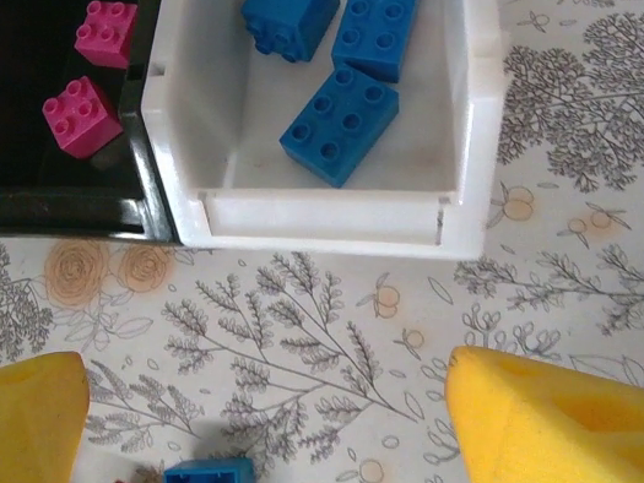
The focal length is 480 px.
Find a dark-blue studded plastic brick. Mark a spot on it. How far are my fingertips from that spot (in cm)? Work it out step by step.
Where the fingertips would meet: pixel (267, 374), depth ≈ 9.3 cm
Dark-blue studded plastic brick: pixel (340, 124), depth ≈ 20.8 cm
Forward = object depth − fingertip depth = 20.8 − 9.3 = 11.5 cm
Right of the fingertips ≈ 3.3 cm
Down from the fingertips ≈ -6.5 cm
Straight-line distance = √(forward² + right² + down²) = √(11.5² + 3.3² + (-6.5)²) = 13.6 cm
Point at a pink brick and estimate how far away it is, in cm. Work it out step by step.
Location: (81, 118)
Edge pixels: (63, 92), (100, 148)
Size in the image = √((100 − 63)² + (148 − 92)²) = 67 px
Physical size ≈ 3.6 cm
Distance = focal length × physical size / size in the image = 480 × 3.6 / 67 = 25.8 cm
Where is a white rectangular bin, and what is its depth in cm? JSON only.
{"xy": [221, 101], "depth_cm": 22.2}
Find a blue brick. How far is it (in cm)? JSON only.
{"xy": [291, 5], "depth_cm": 22.3}
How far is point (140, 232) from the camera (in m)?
0.213
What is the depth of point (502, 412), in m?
0.074
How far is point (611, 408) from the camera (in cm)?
7.0
